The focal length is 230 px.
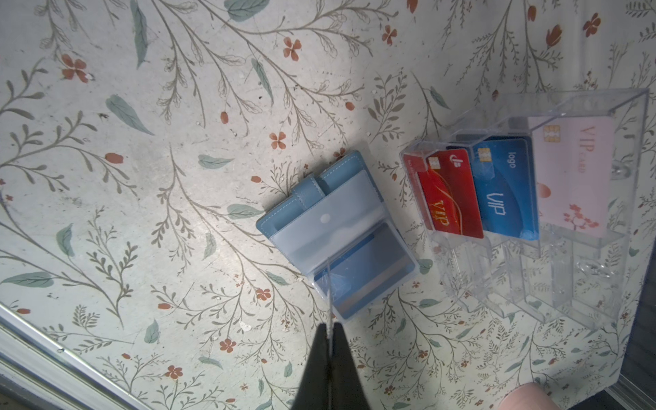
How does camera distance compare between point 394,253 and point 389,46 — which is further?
point 394,253

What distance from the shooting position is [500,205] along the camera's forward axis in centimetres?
18.8

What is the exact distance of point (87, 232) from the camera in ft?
0.605

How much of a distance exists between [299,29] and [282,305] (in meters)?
0.237

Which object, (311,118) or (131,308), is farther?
(131,308)

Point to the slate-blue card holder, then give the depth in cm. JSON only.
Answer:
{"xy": [283, 220], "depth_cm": 19.1}

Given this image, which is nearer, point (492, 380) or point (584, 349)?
point (492, 380)

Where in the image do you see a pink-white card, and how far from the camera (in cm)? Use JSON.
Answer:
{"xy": [575, 170], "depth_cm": 15.3}

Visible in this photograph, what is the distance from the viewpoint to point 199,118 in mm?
172

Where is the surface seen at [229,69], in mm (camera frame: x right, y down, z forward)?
(-71, -91, 165)

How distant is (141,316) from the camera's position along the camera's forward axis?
0.220 m

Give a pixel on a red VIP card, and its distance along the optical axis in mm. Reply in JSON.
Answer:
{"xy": [447, 199], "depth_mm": 208}

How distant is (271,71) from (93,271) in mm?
218

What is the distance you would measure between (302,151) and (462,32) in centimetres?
15.9

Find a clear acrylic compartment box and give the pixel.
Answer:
[585, 284]

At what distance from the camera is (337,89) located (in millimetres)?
184

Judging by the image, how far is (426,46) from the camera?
186mm

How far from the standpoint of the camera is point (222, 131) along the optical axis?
0.585 ft

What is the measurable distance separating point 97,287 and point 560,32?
1.511 ft

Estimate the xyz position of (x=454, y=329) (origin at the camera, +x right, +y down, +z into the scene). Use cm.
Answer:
(17.9, 16.4, 32.6)

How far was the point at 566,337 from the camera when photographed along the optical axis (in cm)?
39.8
